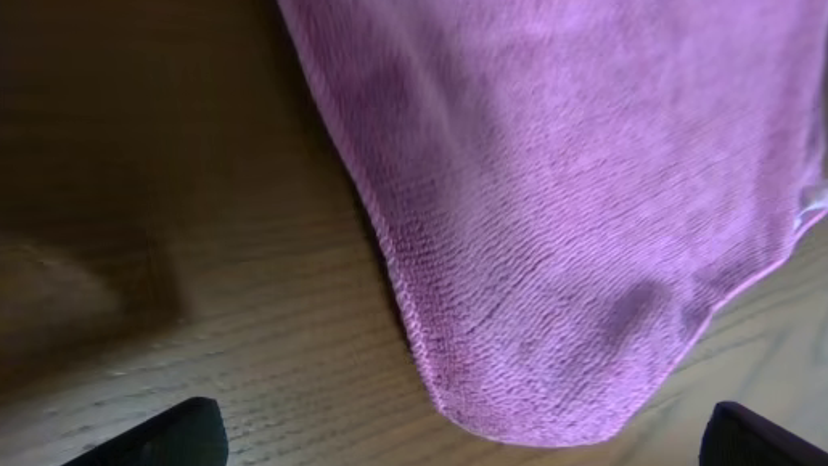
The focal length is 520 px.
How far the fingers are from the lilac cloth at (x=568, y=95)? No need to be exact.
The lilac cloth lies roughly 11 centimetres from the fingertips.
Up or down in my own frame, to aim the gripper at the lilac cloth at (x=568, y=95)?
To aim directly at the lilac cloth at (x=568, y=95), the end effector must shift, in its own frame, up.
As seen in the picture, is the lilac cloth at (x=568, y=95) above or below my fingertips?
The lilac cloth at (x=568, y=95) appears above the fingertips in the picture.
